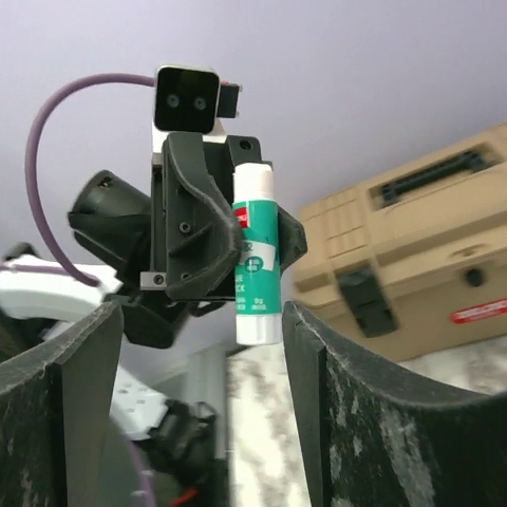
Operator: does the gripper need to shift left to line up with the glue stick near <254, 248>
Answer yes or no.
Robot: no
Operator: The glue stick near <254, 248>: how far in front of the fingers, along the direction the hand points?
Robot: About 3.1 cm, forward only.
